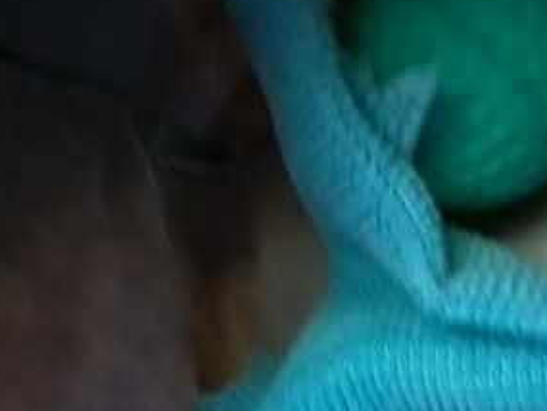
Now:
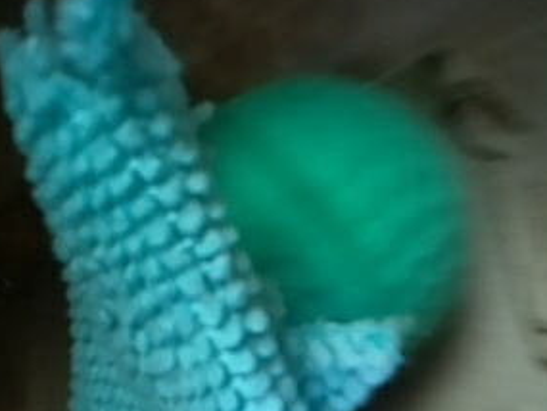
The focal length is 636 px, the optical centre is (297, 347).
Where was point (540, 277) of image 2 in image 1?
out of view
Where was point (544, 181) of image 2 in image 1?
out of view
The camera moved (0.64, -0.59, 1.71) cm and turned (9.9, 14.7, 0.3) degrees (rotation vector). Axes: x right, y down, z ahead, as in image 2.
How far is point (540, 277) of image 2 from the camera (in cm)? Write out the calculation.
Match in image 1: out of view, so can't triangulate
Depth by eye ≈ 9.9 cm
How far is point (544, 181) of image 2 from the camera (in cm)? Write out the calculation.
Match in image 1: out of view, so can't triangulate
Depth by eye ≈ 10.4 cm
